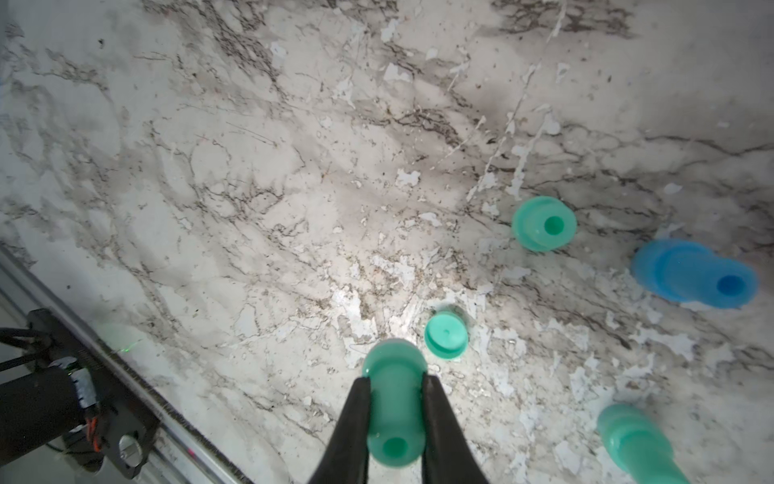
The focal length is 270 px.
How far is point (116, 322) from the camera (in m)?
0.27
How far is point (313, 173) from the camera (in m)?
0.19
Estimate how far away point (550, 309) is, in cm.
15.1
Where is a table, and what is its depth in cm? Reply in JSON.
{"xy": [210, 168], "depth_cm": 21.7}
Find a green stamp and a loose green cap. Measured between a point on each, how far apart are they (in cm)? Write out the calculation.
Green stamp: pixel (394, 364), depth ≈ 9.4 cm
Loose green cap: pixel (446, 335), depth ≈ 16.6 cm
Gap across the image ≈ 3.6 cm
Depth gap = 16.6 − 9.4 = 7.2 cm
Total distance = √(gap across the image² + depth gap²) = √(3.6² + 7.2²) = 8.0 cm
